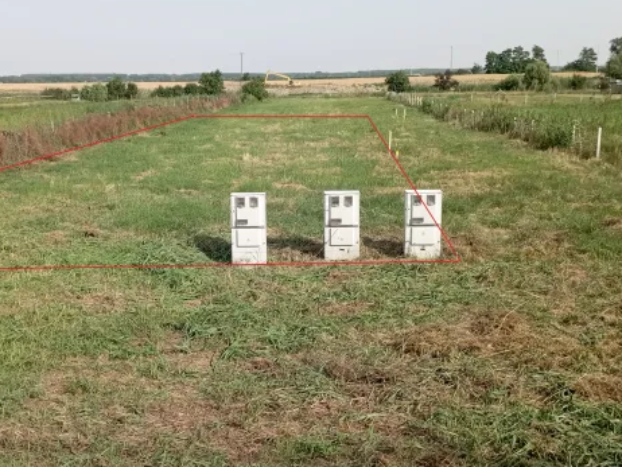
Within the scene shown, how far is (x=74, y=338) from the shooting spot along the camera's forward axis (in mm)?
6729

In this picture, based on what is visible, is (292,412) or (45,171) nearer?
(292,412)

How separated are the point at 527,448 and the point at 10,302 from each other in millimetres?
5949

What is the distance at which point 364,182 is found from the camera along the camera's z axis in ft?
55.8

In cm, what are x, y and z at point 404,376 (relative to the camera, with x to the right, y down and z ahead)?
(79, 121, 590)

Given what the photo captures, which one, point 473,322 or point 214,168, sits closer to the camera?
point 473,322

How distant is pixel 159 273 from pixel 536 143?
1789 cm

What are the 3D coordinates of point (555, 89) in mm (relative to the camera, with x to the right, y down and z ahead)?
(27889, -16498, 80714)

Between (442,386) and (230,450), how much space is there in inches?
75.6

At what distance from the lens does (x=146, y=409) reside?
17.4 feet

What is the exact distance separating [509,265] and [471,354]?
3145mm

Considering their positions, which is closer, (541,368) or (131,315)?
(541,368)

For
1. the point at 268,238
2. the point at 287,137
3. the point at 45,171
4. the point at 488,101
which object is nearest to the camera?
the point at 268,238

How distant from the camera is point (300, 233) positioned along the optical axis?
11.3m

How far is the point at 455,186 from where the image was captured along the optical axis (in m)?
16.1

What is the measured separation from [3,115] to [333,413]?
120 feet

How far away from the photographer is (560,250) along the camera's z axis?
9.91m

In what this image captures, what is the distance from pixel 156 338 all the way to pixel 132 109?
32.9m

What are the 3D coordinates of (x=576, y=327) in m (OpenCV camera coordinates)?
(2.62, 0.93, 6.98)

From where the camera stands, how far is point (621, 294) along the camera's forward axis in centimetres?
800

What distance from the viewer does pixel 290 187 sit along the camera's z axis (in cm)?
1636

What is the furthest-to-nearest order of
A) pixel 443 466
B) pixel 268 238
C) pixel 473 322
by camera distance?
1. pixel 268 238
2. pixel 473 322
3. pixel 443 466

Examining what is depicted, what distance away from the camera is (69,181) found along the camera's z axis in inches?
695
